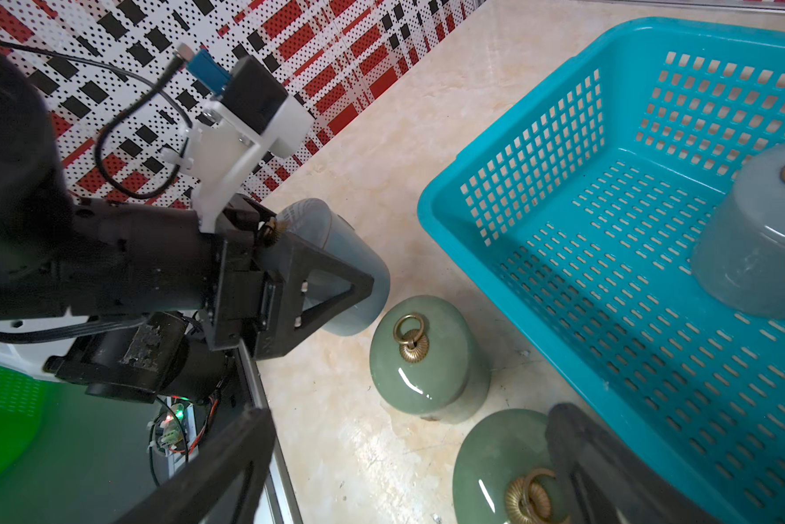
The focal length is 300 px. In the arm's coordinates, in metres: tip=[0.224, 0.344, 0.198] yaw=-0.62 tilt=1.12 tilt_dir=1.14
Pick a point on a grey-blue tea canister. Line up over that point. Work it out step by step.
Grey-blue tea canister: pixel (321, 220)
Going straight down, the gripper lands at: (469, 458)
Offset right in the image ≈ -0.074 m
Offset up in the image ≈ 0.130 m
Image right, in the arm's axes = (cos(yaw), sin(yaw)) = (cos(-0.62), sin(-0.62)) = (0.814, -0.581)
Image up, in the arm's axes = (-sin(yaw), cos(yaw)) = (0.581, 0.814)
Move = offset right × image right + offset up × image up = -0.074 × (0.814, -0.581) + 0.130 × (0.581, 0.814) = (0.015, 0.149) m
Goal = tip + move = (0.224, 0.344) + (0.015, 0.149) = (0.239, 0.493) m
Length of the move = √(0.015² + 0.149²) = 0.150 m
Lined up already (within 0.02 m)? 0.150 ≥ 0.02, so no
